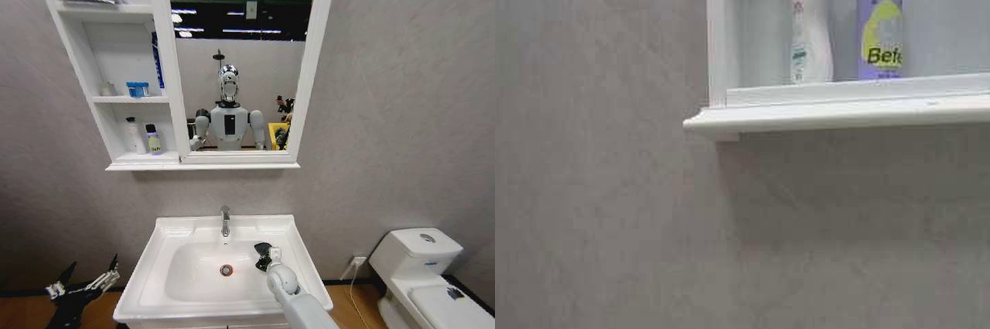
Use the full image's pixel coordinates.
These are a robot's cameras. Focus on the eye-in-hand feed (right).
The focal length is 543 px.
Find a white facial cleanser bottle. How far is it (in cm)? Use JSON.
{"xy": [811, 14], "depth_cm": 54.8}
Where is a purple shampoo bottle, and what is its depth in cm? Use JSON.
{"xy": [881, 22], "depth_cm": 52.2}
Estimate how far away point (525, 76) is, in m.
0.680
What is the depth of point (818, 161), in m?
0.600
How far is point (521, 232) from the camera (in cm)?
70.3
